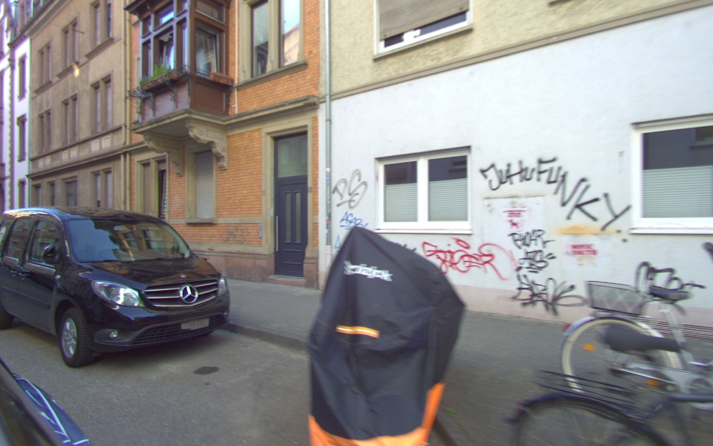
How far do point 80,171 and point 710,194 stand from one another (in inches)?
758

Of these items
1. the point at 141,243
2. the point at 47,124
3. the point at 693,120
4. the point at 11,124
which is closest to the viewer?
the point at 693,120

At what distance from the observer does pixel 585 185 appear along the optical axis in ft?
16.8

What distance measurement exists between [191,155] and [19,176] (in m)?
17.3

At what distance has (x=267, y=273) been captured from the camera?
28.8 ft

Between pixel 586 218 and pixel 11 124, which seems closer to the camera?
pixel 586 218

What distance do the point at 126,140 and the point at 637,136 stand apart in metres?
14.1

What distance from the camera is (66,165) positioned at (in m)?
15.8

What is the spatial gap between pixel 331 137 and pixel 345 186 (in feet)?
3.45

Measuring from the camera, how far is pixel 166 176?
1219 cm

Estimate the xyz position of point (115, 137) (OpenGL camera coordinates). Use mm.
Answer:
(-8760, 3022, -13618)

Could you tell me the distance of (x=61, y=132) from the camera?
17.0 m

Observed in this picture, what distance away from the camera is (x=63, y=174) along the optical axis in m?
16.7

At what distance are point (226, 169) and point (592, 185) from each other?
8.06m

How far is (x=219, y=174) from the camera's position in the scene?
991 cm

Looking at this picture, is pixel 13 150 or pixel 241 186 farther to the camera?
pixel 13 150

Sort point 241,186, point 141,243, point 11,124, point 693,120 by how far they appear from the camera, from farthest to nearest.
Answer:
point 11,124 > point 241,186 > point 141,243 > point 693,120

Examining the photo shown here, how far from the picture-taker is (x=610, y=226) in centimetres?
501

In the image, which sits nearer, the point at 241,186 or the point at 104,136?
the point at 241,186

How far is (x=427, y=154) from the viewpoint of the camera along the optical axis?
261 inches

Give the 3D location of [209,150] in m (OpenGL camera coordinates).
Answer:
(-4.06, 1.96, -10.41)

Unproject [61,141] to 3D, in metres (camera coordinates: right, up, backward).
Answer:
(-13.38, 3.60, -16.98)

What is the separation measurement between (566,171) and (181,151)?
32.6 feet
